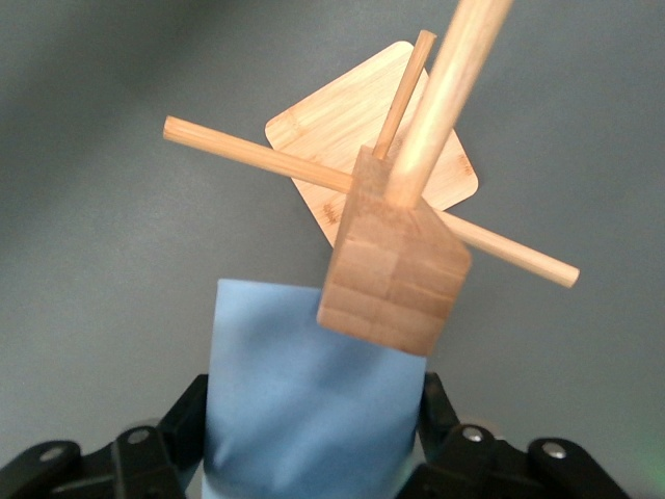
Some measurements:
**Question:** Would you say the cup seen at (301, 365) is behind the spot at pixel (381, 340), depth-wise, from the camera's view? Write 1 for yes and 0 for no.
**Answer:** 1

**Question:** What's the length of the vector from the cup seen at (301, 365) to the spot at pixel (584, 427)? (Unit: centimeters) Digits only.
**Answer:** 50.3

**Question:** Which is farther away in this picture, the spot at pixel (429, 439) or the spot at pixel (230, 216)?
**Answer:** spot at pixel (230, 216)

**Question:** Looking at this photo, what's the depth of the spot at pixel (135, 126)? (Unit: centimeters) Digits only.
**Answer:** 41.2

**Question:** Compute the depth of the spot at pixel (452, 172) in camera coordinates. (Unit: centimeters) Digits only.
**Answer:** 39.7

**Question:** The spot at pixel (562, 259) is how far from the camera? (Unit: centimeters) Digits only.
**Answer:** 41.8

